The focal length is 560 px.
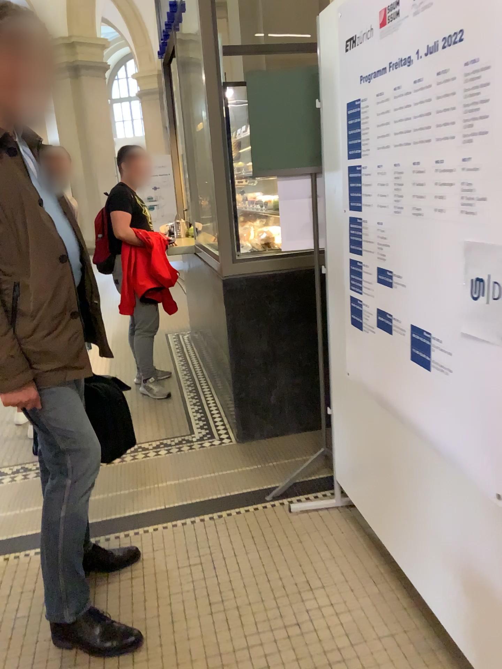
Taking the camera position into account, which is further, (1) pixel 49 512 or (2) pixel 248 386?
(2) pixel 248 386

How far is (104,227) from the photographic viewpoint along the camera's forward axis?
3883mm

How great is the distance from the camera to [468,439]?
1.32 meters

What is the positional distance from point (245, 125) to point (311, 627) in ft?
7.10

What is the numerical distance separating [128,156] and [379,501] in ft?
9.54

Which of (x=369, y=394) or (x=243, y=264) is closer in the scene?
(x=369, y=394)

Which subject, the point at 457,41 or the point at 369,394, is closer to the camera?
the point at 457,41

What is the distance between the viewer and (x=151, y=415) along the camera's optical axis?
12.0ft

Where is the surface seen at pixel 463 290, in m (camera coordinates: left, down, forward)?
(-0.48, -0.10, 1.26)

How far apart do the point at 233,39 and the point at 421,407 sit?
231 centimetres

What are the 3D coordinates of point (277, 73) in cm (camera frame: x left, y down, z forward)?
(-10, -103, 221)

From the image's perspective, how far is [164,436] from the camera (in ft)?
10.9

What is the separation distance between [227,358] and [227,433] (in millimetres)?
513

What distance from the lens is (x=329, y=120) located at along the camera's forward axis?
1912 millimetres

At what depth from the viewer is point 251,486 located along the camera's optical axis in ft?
8.65

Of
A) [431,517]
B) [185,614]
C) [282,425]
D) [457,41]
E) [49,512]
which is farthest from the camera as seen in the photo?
[282,425]

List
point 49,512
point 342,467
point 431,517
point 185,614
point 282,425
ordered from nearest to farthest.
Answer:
point 431,517 < point 49,512 < point 185,614 < point 342,467 < point 282,425

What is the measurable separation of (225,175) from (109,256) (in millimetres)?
1490

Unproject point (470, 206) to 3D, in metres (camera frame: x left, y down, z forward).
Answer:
(-0.47, -0.27, 1.20)

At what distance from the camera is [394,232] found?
1564 millimetres

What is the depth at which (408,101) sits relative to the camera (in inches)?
55.0

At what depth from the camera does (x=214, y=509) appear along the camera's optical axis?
98.3 inches

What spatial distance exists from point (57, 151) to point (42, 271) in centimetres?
46
